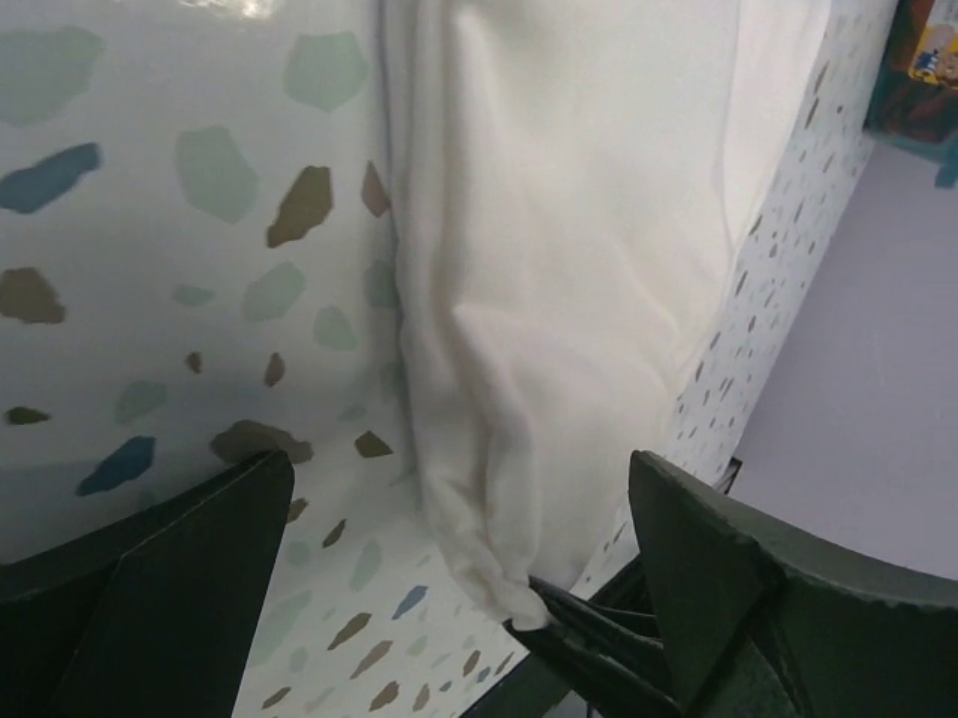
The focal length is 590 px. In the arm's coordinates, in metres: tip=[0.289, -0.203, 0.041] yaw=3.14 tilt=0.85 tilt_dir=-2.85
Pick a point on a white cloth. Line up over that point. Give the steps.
White cloth: pixel (590, 145)
Spot straight below the gripper: (368, 400)
Gap right in the image ≈ 0.075 m
Gap up in the image ≈ 0.060 m
Image right, in the arm's axes = (cos(yaw), sin(yaw)) = (cos(3.14), sin(3.14)) = (-1.000, 0.002)
Image up, in the arm's axes = (-sin(yaw), cos(yaw)) = (-0.002, -1.000)
Move = gap right × image right + gap up × image up = 0.075 × (-1.000, 0.002) + 0.060 × (-0.002, -1.000) = (-0.075, -0.060) m
Goal = tip + move = (0.289, -0.203) + (-0.075, -0.060) = (0.214, -0.263) m
Length of the move = √((-0.075)² + (-0.060)²) = 0.096 m
Lined up to begin with (within 0.02 m)? 0.096 ≥ 0.02, so no
